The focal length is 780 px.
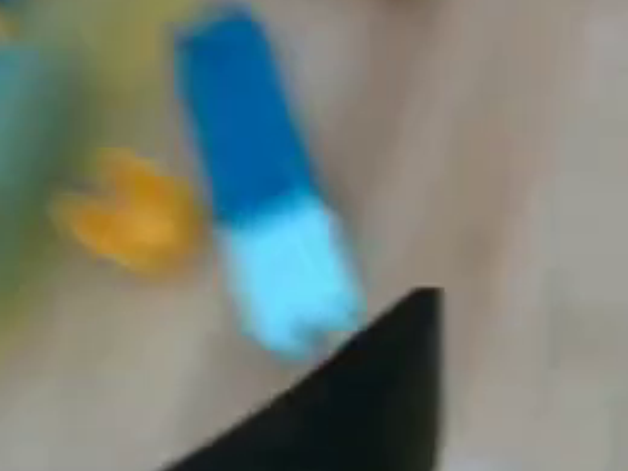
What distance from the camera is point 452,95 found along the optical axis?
27.8 centimetres

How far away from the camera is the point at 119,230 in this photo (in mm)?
282

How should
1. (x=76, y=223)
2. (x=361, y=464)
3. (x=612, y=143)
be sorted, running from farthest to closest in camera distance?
(x=76, y=223) → (x=612, y=143) → (x=361, y=464)

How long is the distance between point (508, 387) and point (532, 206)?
60 mm

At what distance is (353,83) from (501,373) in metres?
0.126

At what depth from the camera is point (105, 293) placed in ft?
0.951

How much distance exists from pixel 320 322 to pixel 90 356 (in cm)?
8.3

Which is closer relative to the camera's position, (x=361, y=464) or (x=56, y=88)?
(x=361, y=464)

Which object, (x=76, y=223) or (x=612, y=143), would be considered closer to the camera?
(x=612, y=143)

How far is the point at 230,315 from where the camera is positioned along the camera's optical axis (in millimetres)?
269

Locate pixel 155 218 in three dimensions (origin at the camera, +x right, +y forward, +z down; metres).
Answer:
(-0.051, 0.280, -0.006)

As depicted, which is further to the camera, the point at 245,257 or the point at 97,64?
the point at 97,64

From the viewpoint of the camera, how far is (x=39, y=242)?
29.8 cm

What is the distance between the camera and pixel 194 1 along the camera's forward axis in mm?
344

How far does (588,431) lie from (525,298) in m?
0.044

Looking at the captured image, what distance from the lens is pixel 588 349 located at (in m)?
0.221

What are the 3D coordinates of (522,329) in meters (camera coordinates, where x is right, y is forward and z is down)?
(0.063, 0.231, 0.029)

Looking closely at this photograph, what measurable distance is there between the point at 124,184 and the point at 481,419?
0.479ft

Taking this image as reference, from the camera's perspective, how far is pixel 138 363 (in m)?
0.273

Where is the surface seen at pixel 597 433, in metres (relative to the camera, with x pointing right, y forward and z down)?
(0.079, 0.210, 0.056)

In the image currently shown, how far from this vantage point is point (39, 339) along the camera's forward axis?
290mm

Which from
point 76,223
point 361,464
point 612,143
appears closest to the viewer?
point 361,464

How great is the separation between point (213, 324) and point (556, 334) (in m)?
0.111
